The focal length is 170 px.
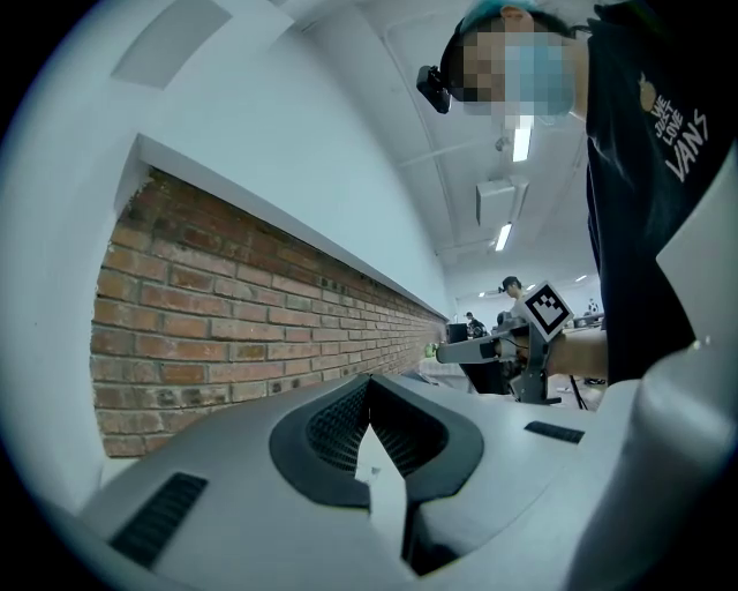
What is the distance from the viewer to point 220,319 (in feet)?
1.276

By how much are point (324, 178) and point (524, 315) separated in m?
0.789

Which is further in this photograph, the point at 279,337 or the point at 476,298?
the point at 476,298

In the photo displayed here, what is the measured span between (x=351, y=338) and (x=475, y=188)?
326.5 cm

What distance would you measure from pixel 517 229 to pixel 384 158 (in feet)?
12.039

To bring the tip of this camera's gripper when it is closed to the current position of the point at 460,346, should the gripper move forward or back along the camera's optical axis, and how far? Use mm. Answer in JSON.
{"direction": "forward", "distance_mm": 108}

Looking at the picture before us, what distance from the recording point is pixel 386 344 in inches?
49.81

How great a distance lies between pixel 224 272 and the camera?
413 millimetres

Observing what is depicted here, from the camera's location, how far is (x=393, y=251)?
4.148 feet

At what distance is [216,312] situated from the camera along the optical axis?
38.0 cm

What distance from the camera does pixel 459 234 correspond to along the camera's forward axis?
3854 mm

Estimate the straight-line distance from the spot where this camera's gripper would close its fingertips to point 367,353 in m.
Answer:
0.959

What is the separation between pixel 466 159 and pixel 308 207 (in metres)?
2.744

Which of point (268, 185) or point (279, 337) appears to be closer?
point (268, 185)

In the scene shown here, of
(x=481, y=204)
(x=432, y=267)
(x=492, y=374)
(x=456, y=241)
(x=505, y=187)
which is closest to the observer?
(x=492, y=374)

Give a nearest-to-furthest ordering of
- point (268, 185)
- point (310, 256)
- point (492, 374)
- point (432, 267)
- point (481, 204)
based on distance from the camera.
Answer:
1. point (492, 374)
2. point (268, 185)
3. point (310, 256)
4. point (481, 204)
5. point (432, 267)

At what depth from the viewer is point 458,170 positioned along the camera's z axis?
7.224 feet

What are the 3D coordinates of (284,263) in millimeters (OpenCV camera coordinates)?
(-325, -108, 610)

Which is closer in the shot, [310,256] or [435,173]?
[310,256]

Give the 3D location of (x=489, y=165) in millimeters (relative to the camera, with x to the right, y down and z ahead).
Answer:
(1836, -1960, 2020)

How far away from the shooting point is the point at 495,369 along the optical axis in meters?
0.213

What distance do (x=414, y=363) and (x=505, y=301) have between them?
4.270 meters

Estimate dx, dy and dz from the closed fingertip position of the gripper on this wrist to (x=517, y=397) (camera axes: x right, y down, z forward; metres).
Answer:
(0.184, 0.085, 0.057)

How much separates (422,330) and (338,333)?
1.723 metres

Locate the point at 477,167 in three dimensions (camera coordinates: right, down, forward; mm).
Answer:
(1670, -1939, 2111)

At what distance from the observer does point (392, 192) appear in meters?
1.533

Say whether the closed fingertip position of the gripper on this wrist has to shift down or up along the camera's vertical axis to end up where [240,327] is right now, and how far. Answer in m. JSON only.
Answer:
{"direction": "down", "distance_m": 0.049}
